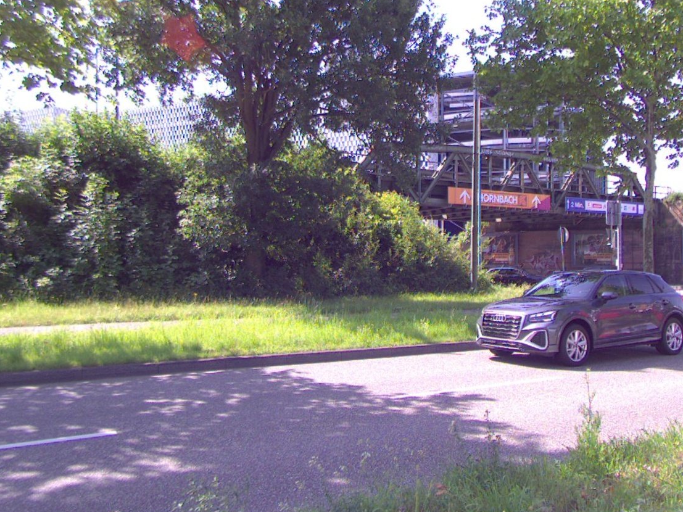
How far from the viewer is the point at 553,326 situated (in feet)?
32.6

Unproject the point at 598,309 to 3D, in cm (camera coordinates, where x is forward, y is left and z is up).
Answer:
(1002, -428, -86)

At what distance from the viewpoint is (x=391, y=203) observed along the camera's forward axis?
30926 millimetres

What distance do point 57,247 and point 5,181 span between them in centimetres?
325

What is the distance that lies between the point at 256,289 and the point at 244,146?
5104mm

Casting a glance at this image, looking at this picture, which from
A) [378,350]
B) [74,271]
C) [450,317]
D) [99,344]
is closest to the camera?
[99,344]

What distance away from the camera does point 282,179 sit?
75.1ft

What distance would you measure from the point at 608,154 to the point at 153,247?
16.7m

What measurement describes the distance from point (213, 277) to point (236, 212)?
8.71ft

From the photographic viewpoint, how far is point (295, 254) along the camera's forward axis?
2344 cm

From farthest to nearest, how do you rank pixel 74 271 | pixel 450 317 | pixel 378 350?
pixel 74 271 → pixel 450 317 → pixel 378 350

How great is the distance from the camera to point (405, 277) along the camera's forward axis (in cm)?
2592

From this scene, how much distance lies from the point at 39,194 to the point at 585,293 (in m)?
18.1

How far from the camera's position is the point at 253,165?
19540 millimetres

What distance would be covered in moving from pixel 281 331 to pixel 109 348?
298cm

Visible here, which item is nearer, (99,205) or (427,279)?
(99,205)

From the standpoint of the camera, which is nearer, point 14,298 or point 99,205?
point 14,298

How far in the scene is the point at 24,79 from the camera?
388 inches

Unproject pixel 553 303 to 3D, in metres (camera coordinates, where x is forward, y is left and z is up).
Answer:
(10.12, -3.56, -0.76)

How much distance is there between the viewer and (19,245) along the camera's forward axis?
20124 mm

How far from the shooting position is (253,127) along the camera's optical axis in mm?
22202

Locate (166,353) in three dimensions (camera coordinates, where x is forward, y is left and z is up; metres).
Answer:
(9.08, 2.59, -1.39)

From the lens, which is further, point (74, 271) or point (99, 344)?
point (74, 271)
